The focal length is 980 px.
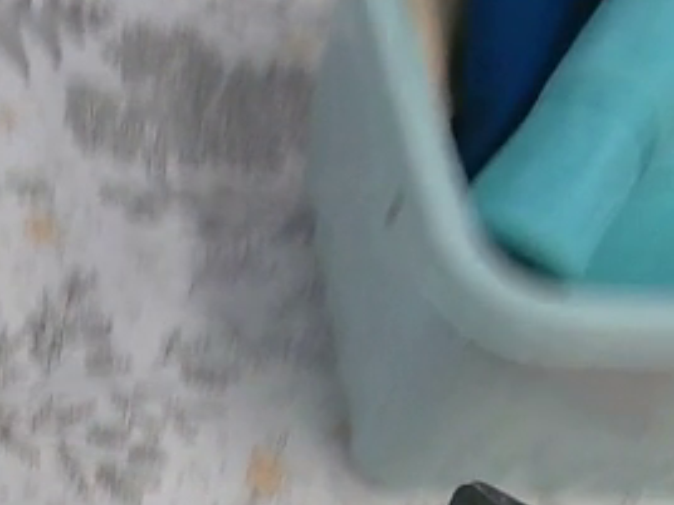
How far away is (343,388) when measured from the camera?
1.287 feet

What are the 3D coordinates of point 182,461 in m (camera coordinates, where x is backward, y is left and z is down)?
(-0.354, 0.057, 0.077)

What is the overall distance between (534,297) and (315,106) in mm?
200

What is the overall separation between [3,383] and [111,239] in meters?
0.084

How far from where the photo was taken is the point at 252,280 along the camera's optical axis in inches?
16.47

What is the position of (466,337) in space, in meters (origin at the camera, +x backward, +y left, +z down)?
(-0.269, -0.034, 0.023)

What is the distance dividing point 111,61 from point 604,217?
28.7 centimetres

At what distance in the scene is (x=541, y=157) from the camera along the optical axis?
0.898ft

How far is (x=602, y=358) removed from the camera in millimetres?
255

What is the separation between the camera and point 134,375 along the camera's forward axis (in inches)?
14.64

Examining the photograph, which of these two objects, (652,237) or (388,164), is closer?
(388,164)

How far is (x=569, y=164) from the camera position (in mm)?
271

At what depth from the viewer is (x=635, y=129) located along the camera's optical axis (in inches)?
10.85

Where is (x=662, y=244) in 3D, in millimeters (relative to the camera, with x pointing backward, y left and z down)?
(-364, -111, -1)

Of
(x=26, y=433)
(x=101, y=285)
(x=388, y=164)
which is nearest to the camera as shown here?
(x=388, y=164)

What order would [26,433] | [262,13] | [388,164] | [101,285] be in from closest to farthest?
[388,164] < [26,433] < [101,285] < [262,13]

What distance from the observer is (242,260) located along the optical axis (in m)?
0.423

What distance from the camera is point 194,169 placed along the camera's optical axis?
0.450 meters

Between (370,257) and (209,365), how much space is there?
90 mm

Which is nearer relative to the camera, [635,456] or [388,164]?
[388,164]

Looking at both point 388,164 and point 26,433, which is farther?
point 26,433

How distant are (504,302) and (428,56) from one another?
100 millimetres

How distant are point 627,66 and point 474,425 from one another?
0.114 m
